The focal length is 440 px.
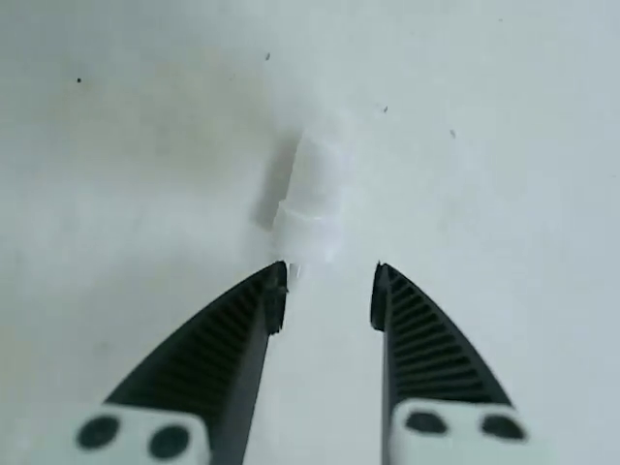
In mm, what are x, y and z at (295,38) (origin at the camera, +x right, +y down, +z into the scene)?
(-7, -60, 135)

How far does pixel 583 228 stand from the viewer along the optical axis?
0.183 m

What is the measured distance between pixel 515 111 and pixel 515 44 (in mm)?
23

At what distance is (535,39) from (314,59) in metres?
0.078

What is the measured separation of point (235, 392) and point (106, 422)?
0.080 feet

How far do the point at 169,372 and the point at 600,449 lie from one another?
0.255 meters

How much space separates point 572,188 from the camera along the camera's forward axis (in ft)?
0.574

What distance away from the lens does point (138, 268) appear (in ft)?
0.494

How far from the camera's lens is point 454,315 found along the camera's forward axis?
18.5 cm

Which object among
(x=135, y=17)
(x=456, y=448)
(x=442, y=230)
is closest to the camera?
(x=456, y=448)

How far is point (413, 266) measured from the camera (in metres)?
0.172

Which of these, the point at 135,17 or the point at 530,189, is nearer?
the point at 135,17

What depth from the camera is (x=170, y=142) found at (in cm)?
13.8

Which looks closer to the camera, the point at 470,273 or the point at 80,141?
the point at 80,141

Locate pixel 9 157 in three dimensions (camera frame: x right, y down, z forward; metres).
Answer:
(-0.093, -0.023, 0.131)

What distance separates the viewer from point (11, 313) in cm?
14.8

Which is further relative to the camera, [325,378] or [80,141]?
[325,378]

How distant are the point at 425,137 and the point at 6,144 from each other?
13.3cm

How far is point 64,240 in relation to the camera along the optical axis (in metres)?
0.143

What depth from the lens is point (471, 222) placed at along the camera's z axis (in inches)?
6.71

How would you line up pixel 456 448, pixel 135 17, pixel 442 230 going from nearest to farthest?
pixel 456 448 → pixel 135 17 → pixel 442 230

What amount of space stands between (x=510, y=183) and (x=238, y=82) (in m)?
0.107

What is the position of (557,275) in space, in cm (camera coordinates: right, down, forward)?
(10.2, 1.8, 18.8)
